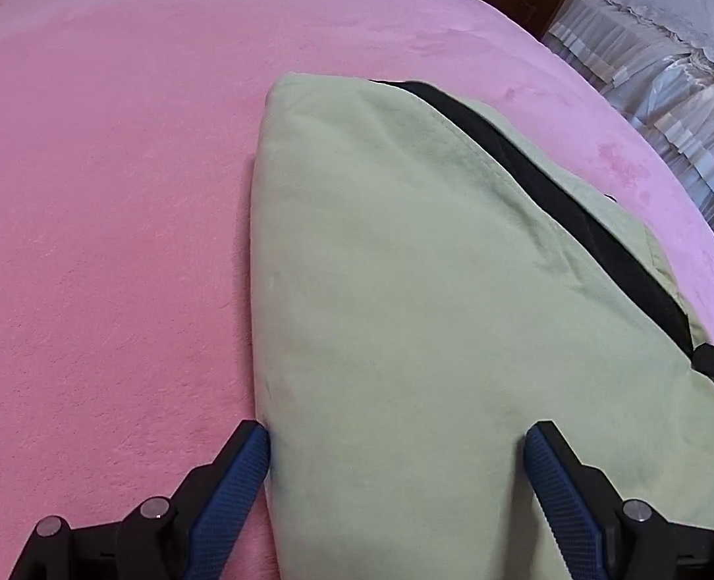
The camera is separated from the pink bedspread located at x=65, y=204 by 0.174 m.
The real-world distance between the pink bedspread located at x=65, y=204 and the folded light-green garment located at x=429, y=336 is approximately 0.197 m.
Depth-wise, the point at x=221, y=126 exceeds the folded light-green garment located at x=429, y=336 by 0.121 m.
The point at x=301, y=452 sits 0.103 m from the camera.
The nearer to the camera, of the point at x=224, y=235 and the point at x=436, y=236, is the point at x=436, y=236.
